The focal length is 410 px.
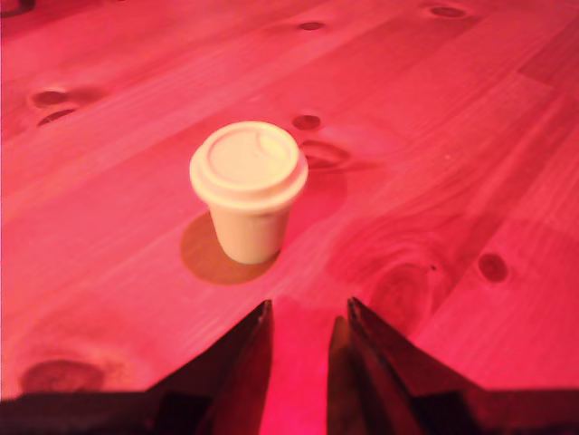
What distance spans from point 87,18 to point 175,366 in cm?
25.0

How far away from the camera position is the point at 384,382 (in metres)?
0.086

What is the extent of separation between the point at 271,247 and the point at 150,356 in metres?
0.051

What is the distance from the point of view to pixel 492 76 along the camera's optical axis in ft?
0.820

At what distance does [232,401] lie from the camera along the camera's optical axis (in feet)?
0.267

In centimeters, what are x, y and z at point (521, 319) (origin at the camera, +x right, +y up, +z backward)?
(7.9, -3.4, -14.1)

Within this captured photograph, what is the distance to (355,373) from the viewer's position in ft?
0.366

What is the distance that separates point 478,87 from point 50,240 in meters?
0.233

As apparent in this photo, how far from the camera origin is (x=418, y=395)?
71 mm

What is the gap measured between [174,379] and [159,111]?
15.8 cm

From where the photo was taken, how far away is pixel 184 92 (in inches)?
8.65

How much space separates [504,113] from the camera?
0.734ft

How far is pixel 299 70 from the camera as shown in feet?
0.792

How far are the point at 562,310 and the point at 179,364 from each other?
0.131 meters

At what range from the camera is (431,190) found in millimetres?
181

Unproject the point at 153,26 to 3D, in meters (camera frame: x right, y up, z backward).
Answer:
(-0.090, 0.127, -0.267)

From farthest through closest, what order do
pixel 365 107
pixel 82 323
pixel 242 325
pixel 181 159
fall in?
pixel 365 107, pixel 181 159, pixel 82 323, pixel 242 325

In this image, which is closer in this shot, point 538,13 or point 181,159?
point 181,159

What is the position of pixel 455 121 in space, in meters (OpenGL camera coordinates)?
(0.086, 0.052, -0.216)

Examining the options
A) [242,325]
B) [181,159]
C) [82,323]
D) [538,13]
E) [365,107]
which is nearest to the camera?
[242,325]

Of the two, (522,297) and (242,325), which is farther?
(522,297)

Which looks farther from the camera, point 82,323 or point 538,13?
point 538,13

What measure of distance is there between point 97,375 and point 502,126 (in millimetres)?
215
